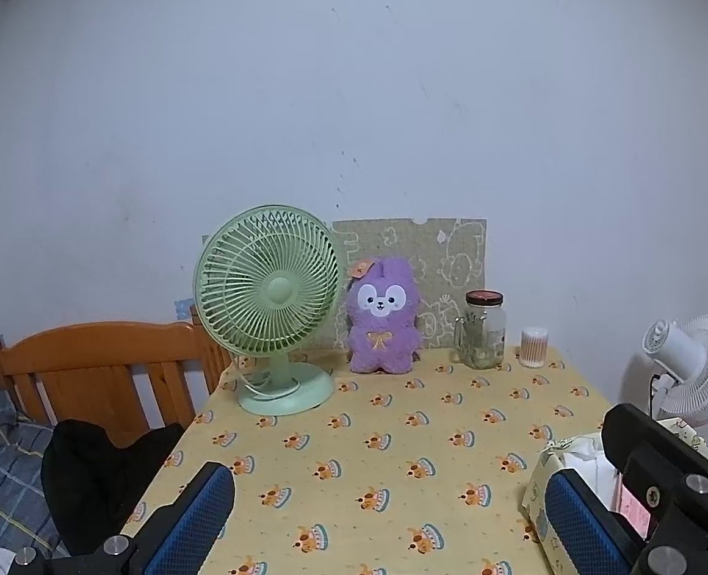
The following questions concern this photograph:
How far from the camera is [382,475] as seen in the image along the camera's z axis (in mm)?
414

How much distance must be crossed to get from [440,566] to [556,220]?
722 mm

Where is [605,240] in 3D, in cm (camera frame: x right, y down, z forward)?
(57.9, -13.6, 73.7)

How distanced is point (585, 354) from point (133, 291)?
1.105m

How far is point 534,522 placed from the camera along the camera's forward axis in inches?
11.24

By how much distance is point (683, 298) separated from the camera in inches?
29.41

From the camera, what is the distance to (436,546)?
295 millimetres

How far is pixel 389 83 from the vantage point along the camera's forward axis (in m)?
0.693

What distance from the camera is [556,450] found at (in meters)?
0.288

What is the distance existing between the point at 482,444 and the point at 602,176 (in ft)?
2.208

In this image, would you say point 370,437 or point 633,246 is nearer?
point 370,437

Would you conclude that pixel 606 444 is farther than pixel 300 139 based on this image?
No

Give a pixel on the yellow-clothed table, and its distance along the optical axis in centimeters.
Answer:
(383, 481), 40.3 centimeters

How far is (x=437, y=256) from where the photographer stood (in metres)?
0.767

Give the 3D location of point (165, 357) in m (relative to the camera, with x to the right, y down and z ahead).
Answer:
(-0.445, 0.144, 0.792)

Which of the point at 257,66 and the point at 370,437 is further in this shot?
the point at 257,66

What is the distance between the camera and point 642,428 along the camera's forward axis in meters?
0.074

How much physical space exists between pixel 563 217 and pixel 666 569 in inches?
33.07
